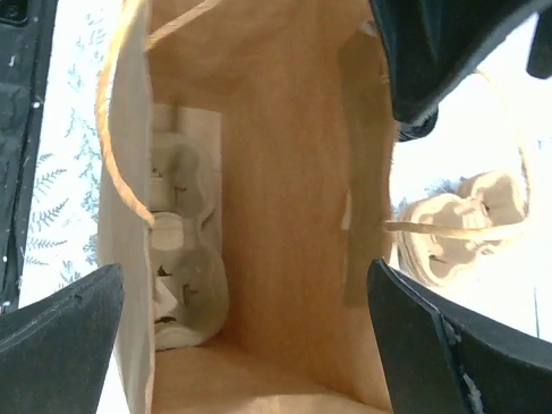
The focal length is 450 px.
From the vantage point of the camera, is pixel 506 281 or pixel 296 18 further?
pixel 506 281

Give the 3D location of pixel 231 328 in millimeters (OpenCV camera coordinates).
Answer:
(-41, 112, 406)

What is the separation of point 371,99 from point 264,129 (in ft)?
0.478

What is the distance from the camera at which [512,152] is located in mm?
726

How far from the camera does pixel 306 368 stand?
28.3 cm

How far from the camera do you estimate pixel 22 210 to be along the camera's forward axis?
1.372 feet

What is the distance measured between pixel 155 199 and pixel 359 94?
10.89 inches

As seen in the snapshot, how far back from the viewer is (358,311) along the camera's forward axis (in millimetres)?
239

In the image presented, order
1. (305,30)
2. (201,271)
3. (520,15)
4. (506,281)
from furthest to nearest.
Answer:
1. (506,281)
2. (201,271)
3. (305,30)
4. (520,15)

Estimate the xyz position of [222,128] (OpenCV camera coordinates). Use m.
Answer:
(-0.059, -0.086, 0.488)

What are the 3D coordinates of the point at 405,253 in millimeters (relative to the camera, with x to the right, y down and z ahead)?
(155, 56, 545)

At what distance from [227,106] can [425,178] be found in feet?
1.038

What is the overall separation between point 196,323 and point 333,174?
0.697ft

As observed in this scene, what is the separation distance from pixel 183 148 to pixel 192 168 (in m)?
0.025

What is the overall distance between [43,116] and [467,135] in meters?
0.581

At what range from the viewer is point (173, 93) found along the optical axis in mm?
458

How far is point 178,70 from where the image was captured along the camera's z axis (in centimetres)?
41.1

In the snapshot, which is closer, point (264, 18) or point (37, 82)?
point (264, 18)

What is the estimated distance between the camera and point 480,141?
2.289ft

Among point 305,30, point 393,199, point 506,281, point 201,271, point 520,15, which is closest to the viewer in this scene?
point 520,15

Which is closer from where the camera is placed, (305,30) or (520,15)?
(520,15)

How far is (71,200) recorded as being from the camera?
1.430 ft

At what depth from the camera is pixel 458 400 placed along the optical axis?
87 mm
